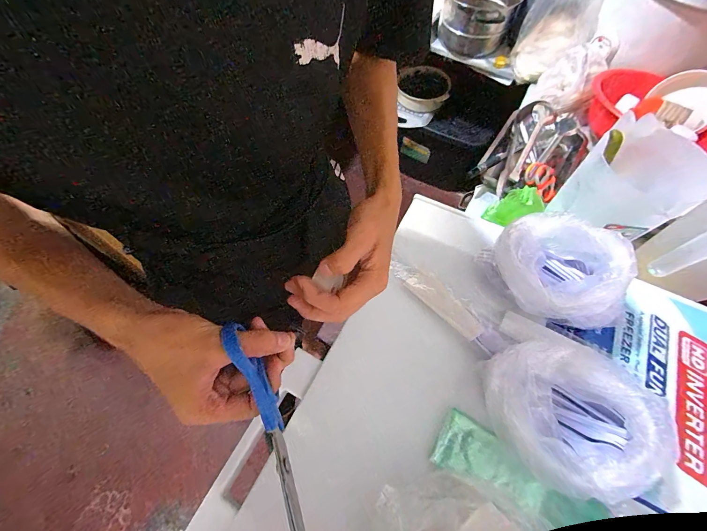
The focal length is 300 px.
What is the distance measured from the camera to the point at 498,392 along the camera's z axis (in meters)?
0.360

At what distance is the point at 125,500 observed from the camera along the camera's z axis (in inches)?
41.03

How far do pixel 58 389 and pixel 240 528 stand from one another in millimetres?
1465

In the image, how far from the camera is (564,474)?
31.4cm

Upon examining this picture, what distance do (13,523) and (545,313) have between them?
1741mm

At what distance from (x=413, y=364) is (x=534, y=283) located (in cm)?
19.2

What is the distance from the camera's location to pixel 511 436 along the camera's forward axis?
0.344 metres

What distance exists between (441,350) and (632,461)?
0.217 metres

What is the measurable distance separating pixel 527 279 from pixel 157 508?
4.453 ft

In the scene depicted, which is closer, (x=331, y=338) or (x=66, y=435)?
(x=331, y=338)

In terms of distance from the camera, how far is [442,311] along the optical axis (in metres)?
0.456

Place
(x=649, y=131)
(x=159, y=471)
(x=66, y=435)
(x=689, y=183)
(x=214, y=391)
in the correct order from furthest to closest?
(x=66, y=435), (x=159, y=471), (x=649, y=131), (x=689, y=183), (x=214, y=391)

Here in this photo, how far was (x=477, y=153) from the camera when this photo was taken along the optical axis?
1.258 m

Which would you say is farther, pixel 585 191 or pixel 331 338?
pixel 585 191

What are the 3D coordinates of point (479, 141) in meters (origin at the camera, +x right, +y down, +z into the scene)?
(0.511, -0.503, 1.235)

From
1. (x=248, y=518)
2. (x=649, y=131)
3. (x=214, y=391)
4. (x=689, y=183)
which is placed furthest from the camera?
(x=649, y=131)

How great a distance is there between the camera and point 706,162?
45.0 cm

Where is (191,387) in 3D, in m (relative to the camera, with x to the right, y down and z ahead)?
(-0.126, 0.095, 0.238)

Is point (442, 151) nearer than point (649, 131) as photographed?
No

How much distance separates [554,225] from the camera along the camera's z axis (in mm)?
429

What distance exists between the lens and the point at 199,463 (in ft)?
3.535

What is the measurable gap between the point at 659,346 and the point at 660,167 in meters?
0.301

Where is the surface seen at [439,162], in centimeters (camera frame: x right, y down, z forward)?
(40.0, -47.6, 140.8)
